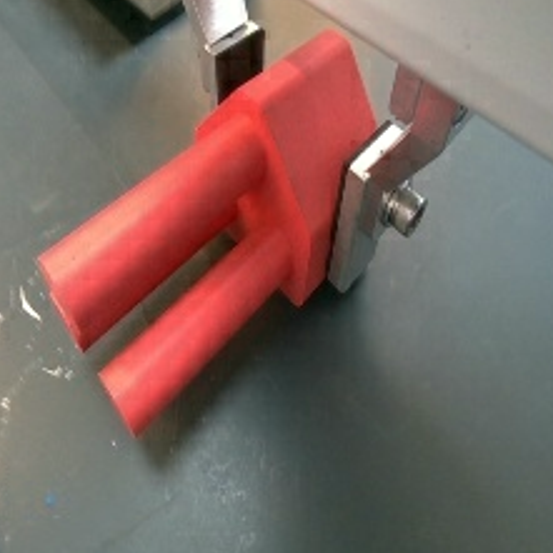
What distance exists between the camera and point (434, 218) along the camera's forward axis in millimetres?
159

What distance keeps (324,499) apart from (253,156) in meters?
0.079

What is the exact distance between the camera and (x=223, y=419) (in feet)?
0.410

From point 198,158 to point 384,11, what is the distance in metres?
0.060

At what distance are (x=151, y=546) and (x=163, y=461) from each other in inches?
0.71

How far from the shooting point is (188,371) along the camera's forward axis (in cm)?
11.1

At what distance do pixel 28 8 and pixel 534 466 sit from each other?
0.956 feet

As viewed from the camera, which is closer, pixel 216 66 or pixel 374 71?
pixel 216 66

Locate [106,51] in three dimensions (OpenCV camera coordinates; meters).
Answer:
(-0.090, -0.090, 0.204)

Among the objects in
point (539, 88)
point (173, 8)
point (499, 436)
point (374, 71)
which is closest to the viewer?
point (539, 88)

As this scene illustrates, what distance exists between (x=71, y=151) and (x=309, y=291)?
12.0cm

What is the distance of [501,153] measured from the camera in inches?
6.84

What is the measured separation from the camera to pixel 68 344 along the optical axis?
0.135 metres

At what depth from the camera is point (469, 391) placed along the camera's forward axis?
12.9cm

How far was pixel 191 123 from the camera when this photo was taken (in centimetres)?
18.1

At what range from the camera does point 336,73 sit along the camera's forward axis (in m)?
0.128

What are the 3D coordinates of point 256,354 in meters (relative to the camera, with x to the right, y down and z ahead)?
(-0.007, 0.020, 0.134)

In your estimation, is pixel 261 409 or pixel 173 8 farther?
pixel 173 8

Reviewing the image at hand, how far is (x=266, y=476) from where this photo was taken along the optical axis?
118 mm

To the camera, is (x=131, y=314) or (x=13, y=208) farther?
(x=13, y=208)

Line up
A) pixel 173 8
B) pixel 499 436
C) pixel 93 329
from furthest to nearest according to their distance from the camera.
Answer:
pixel 173 8 > pixel 499 436 > pixel 93 329

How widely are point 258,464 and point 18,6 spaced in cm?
24.0

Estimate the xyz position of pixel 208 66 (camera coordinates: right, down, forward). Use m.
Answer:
(-0.025, -0.058, 0.143)
